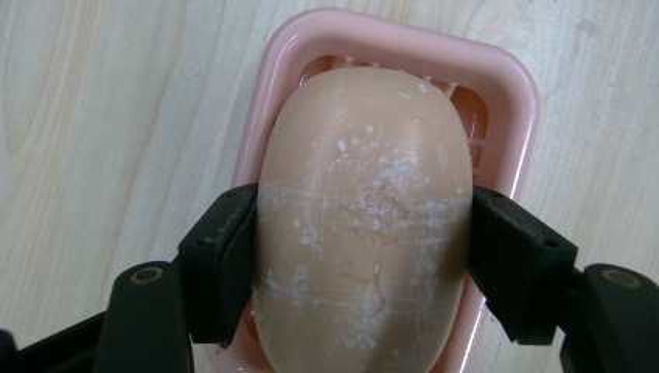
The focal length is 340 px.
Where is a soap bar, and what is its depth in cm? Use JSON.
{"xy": [366, 210], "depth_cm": 7.5}
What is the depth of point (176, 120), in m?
0.135
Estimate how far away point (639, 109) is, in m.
0.130
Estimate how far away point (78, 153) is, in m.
0.138
